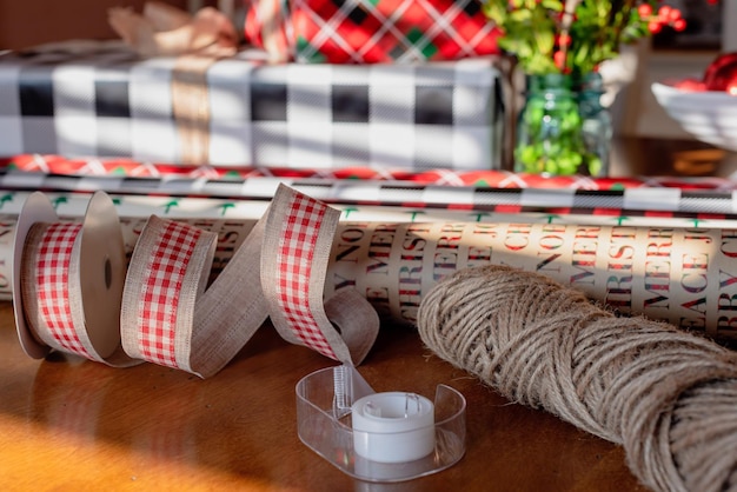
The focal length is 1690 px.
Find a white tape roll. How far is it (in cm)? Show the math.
Location: (393, 427)
Edge pixels: (353, 426), (435, 430)
Span in the image = √((435 − 353)² + (430 − 426)²) = 82 px
True span ≈ 3.6 cm
Distance from the camera = focal length × true span ÷ span in the image = 1690 × 3.6 ÷ 82 = 74.2 cm
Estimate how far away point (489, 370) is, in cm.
81.7
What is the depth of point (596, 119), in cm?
123.9
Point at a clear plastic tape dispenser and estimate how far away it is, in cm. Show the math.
Location: (379, 426)
Edge pixels: (297, 409), (464, 444)
Span in the image = √((464 − 297)² + (444 − 409)²) = 171 px
True span ≈ 7.8 cm
Distance from the camera = focal length × true span ÷ span in the image = 1690 × 7.8 ÷ 171 = 77.1 cm
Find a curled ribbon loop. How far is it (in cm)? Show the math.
Location: (187, 298)
Edge pixels: (14, 291), (364, 298)
Span in the image = √((364 − 14)² + (298 − 291)²) = 350 px
True span ≈ 17.9 cm
Distance from the camera = focal length × true span ÷ span in the image = 1690 × 17.9 ÷ 350 = 86.4 cm
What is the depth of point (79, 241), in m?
0.868
